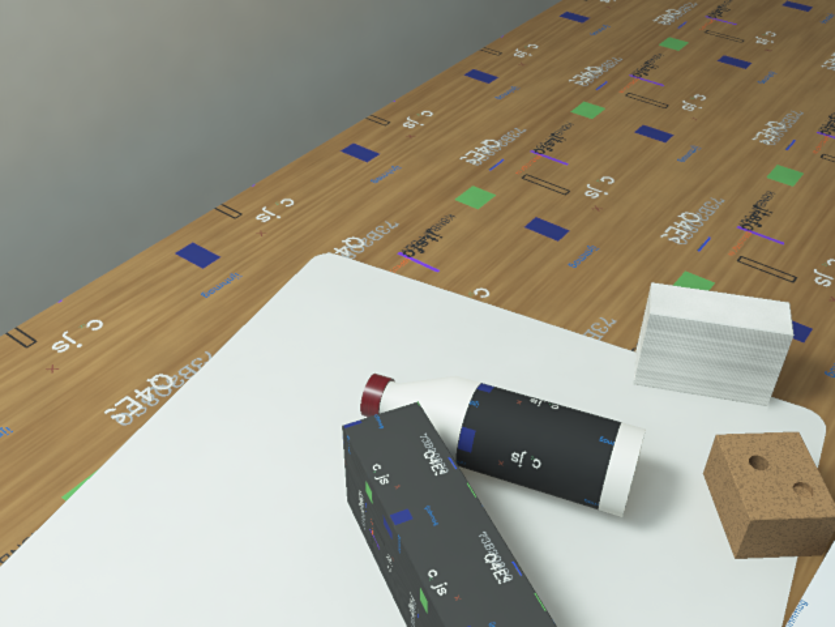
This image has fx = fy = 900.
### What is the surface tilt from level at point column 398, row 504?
0 deg

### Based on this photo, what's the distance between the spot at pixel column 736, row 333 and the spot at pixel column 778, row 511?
0.13 m

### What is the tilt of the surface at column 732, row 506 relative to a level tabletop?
90 deg

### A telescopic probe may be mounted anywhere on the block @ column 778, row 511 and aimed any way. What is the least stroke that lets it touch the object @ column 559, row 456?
0.04 m

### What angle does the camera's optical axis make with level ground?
40 deg

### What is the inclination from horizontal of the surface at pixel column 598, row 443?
19 deg

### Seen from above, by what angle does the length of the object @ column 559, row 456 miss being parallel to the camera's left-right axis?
22 deg

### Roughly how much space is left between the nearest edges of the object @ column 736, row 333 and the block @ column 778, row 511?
0.06 m

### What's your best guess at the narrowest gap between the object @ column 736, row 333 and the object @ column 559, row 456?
0.08 m

